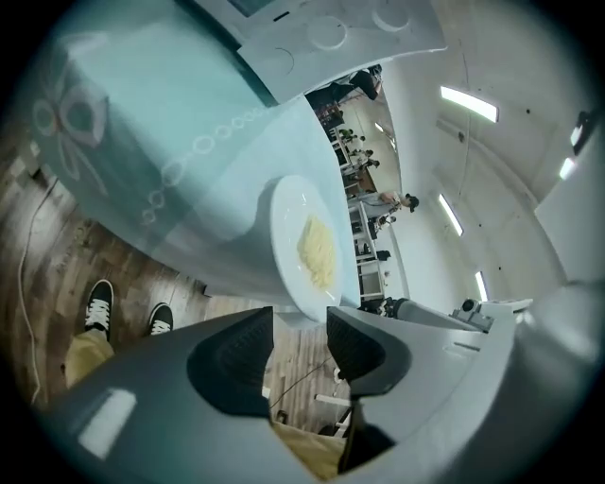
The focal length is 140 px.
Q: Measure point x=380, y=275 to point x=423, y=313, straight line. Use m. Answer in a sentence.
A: It's about 4.21m.
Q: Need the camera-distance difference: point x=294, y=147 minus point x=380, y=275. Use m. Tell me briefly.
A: -3.45m, approximately.
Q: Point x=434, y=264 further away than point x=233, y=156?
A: Yes.
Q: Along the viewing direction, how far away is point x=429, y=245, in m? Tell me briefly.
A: Somewhere near 3.77m.
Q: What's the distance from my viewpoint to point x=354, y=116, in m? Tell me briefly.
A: Roughly 3.41m.
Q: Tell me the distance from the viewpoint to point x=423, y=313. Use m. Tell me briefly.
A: Roughly 0.11m from the viewpoint.
